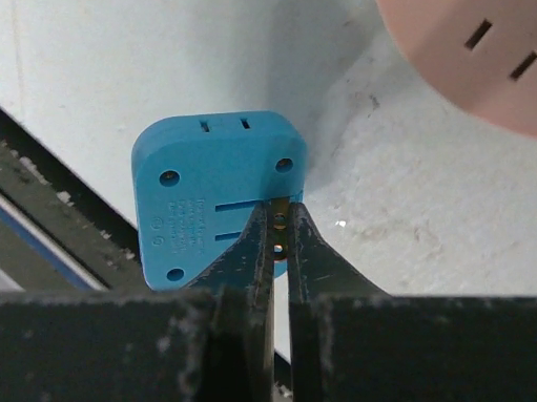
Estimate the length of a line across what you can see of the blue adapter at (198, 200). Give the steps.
Physical span ≈ 5.3 cm
Edge pixels: (136, 206), (302, 191)
Apparent span = sqrt((302 - 136)^2 + (206 - 191)^2) = 167 px
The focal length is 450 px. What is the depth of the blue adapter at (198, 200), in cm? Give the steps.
Depth = focal length * physical span / apparent span = 450 * 5.3 / 167 = 14.3 cm
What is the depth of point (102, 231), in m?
0.25
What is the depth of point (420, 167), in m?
0.16
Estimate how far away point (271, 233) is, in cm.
11.6
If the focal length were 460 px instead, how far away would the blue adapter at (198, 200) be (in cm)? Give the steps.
Depth = focal length * physical span / apparent span = 460 * 5.3 / 167 = 14.6 cm
